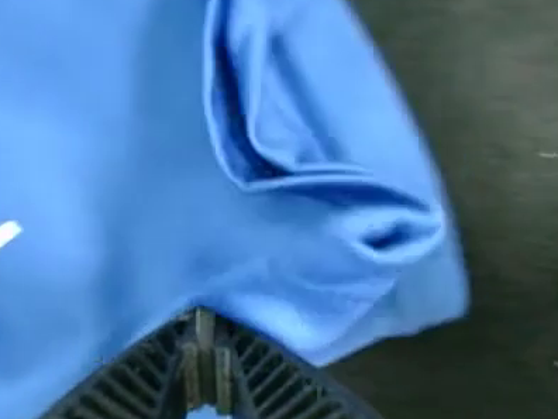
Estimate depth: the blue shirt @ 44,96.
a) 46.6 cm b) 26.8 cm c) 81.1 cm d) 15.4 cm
d
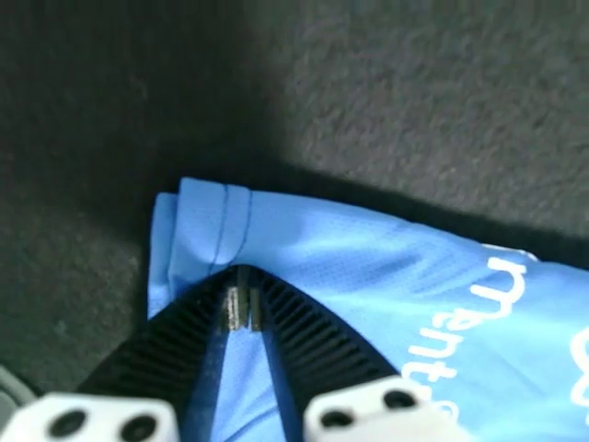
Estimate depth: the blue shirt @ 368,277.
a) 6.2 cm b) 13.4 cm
b
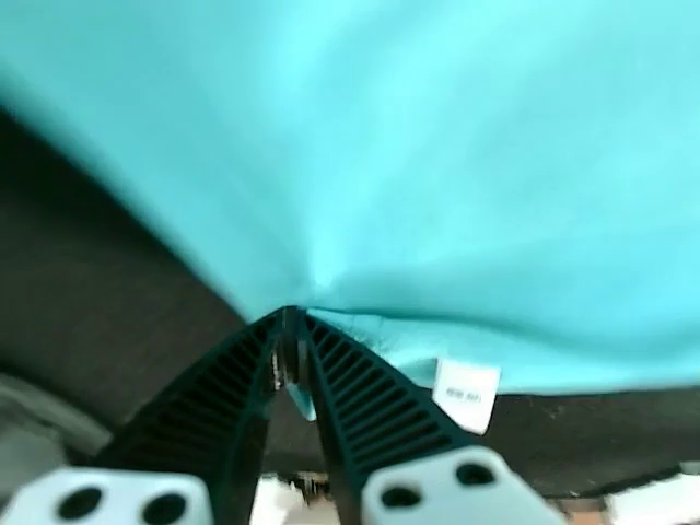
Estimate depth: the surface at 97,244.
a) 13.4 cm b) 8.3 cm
a
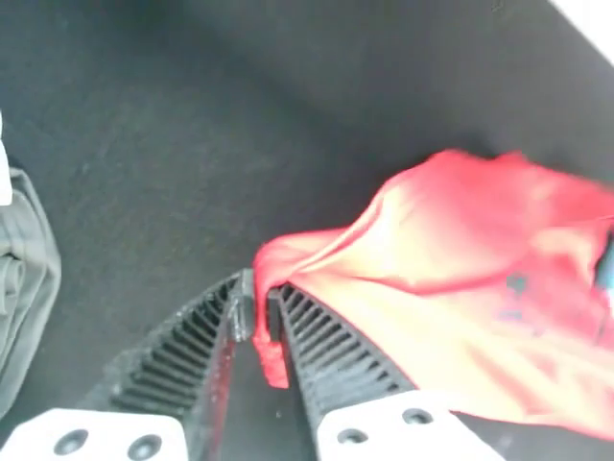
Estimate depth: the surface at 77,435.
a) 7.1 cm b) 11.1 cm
a
